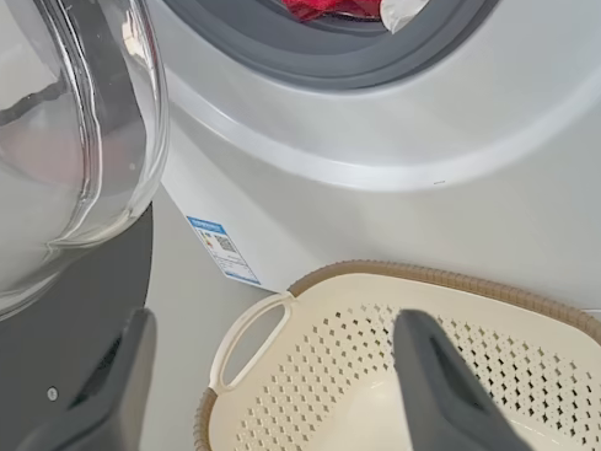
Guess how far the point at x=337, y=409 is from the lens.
Maybe 57.5cm.

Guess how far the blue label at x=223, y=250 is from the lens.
Maybe 73.0cm.

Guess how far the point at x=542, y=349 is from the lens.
Maybe 44.6cm.

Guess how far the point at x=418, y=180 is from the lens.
Maybe 43.3cm.

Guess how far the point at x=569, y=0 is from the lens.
Maybe 29.4cm.

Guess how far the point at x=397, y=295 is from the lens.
Maybe 52.4cm.

